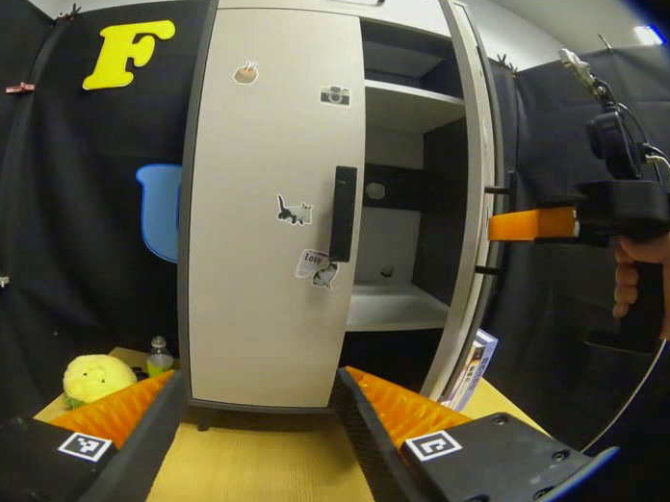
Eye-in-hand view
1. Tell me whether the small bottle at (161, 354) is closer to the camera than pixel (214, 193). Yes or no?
no
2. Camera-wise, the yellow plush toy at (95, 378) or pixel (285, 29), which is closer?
It looks like pixel (285, 29) is nearer.
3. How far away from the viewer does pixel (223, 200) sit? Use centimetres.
About 41.8 cm from the camera.
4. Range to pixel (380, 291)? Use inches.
It's 28.2 in away.
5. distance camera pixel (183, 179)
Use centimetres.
40.0 cm, roughly.
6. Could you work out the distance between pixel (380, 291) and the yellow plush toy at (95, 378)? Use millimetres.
roughly 692 mm
